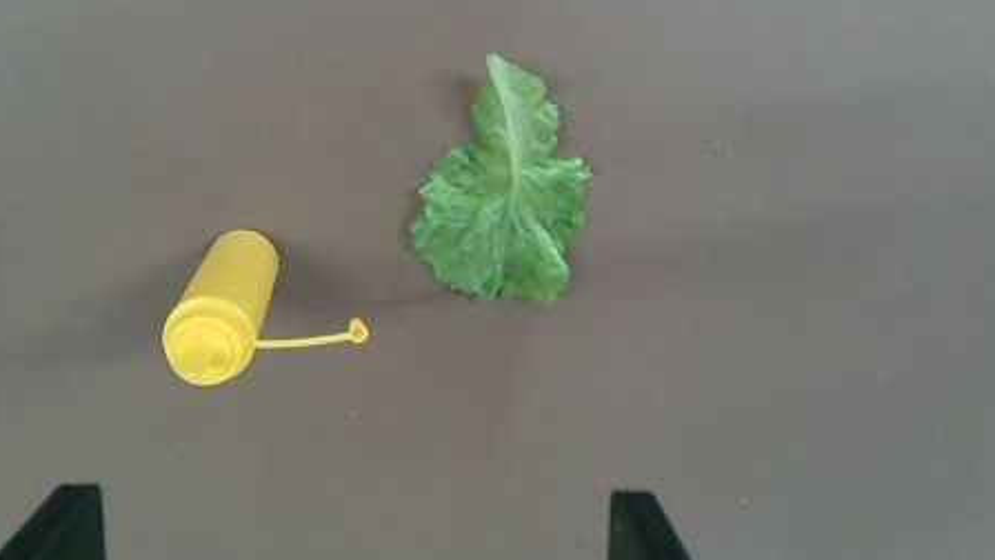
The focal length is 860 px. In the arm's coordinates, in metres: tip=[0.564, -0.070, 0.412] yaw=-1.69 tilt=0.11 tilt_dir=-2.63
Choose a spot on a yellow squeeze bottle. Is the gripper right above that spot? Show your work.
Yellow squeeze bottle: pixel (220, 310)
Going straight down, the gripper lands at: (355, 158)
Gap right in the image: about -0.070 m
Gap up in the image: about -0.054 m
Image right, in the arm's axes = (cos(yaw), sin(yaw)) = (cos(-1.69), sin(-1.69)) = (-0.119, -0.993)
Image up, in the arm's axes = (-sin(yaw), cos(yaw)) = (0.993, -0.119)
Move = gap right * image right + gap up * image up = -0.070 * (-0.119, -0.993) + (-0.054) * (0.993, -0.119) = (-0.045, 0.076) m
Target = tip + move = (0.564, -0.070) + (-0.045, 0.076) = (0.519, 0.006) m
Length of the move = sqrt((-0.045)^2 + 0.076^2) = 0.088 m
Lined up (within 0.02 m)? 0.088 >= 0.02, so no
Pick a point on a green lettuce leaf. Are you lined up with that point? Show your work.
Green lettuce leaf: pixel (500, 201)
Going straight down, the gripper lands at: (355, 158)
Gap right in the image: about 0.095 m
Gap up in the image: about -0.029 m
Image right, in the arm's axes = (cos(yaw), sin(yaw)) = (cos(-1.69), sin(-1.69)) = (-0.119, -0.993)
Image up, in the arm's axes = (-sin(yaw), cos(yaw)) = (0.993, -0.119)
Move = gap right * image right + gap up * image up = 0.095 * (-0.119, -0.993) + (-0.029) * (0.993, -0.119) = (-0.040, -0.091) m
Target = tip + move = (0.564, -0.070) + (-0.040, -0.091) = (0.524, -0.161) m
Length of the move = sqrt((-0.040)^2 + (-0.091)^2) = 0.099 m
Lined up (within 0.02 m)? 0.099 >= 0.02, so no
